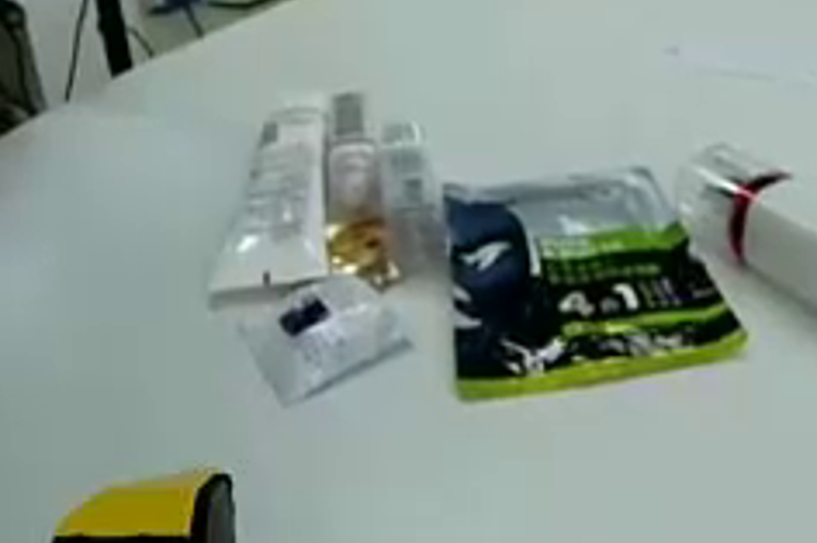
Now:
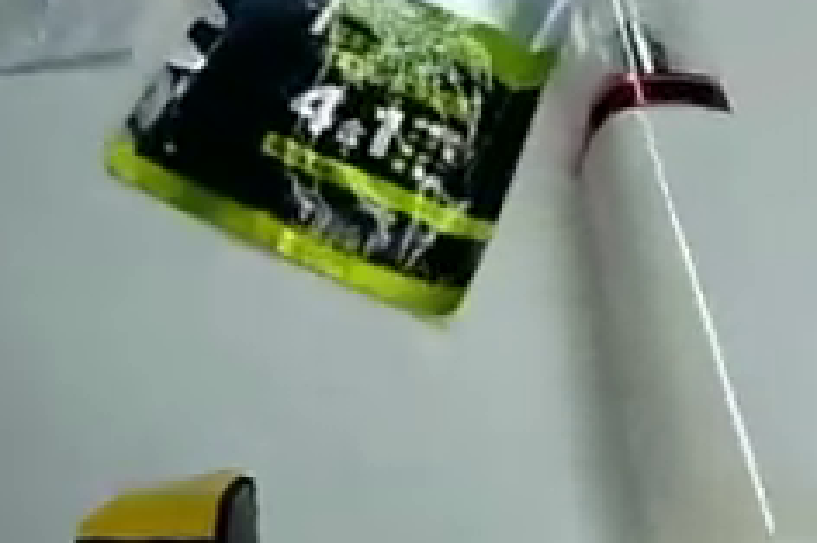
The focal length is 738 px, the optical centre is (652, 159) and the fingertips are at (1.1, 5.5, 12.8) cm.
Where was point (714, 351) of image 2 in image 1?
out of view
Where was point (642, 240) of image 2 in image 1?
[812, 246]
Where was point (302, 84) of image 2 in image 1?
[555, 300]
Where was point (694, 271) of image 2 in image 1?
out of view
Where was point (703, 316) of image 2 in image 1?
out of view
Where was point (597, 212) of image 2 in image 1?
[772, 264]
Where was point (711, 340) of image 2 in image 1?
out of view
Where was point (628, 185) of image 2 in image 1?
[782, 234]
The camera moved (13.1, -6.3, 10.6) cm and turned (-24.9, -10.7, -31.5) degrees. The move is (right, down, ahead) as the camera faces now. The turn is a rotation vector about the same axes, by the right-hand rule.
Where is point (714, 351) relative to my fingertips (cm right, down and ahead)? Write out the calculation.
Same point in image 1: out of view, so can't triangulate
Estimated depth: about 16.6 cm
Right of the camera = (x - centre x) * depth / focal length = (714 - 652) * 16.6 / 738 = 1.4 cm
Down from the camera = (y - centre y) * depth / focal length = (351 - 159) * 16.6 / 738 = 4.3 cm
From the fingertips = (right, down, depth) - fingertips = (1.4, 4.3, 16.6) - (1.1, 5.5, 12.8) = (0.3, -1.2, 3.8) cm
Is that point where the fingertips would close? no
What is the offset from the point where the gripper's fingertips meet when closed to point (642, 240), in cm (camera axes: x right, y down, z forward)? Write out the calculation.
Same point in image 1: (812, 246)
Lens distortion: small
With the camera's turn undone = (812, 246) rotated by (24.9, 10.7, 31.5) degrees = (978, 48)
Parallax in x = 978 - 642 = 336 px
Pixels from centre = 978 - 652 = 326 px
Depth = (focal length * move right - pixels from centre * move ahead) / parallax = (738 * 13.1 - 326 * 10.6) / 336 = (9667.8 - 3455.6) / 336 = 6212.2 / 336 = 18.5 cm
Right of the camera = (x - centre x) * depth / focal length = (642 - 652) * 18.5 / 738 = -0.3 cm
Down from the camera = (y - centre y) * depth / focal length = (240 - 159) * 18.5 / 738 = 2.0 cm
From the fingertips = (right, down, depth) - fingertips = (-0.3, 2.0, 18.5) - (1.1, 5.5, 12.8) = (-1.4, -3.5, 5.7) cm
Is that point where the fingertips would close? no
